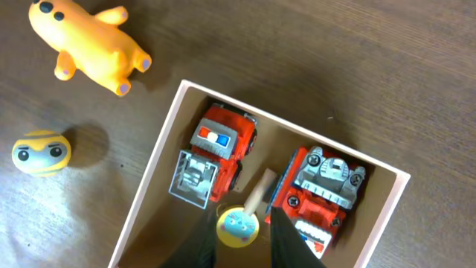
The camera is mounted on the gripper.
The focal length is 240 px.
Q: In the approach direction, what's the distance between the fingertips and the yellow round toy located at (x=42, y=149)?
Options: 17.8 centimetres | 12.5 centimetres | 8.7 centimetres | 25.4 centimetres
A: 17.8 centimetres
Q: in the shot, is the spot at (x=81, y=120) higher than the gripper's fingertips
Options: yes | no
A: yes
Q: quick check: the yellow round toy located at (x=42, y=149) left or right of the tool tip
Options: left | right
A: left
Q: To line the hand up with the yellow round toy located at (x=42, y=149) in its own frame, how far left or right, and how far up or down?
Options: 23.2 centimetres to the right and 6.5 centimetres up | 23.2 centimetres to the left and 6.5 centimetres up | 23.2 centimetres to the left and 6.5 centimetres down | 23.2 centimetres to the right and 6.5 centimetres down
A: 23.2 centimetres to the left and 6.5 centimetres down
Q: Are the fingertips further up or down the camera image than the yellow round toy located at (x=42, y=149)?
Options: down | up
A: down
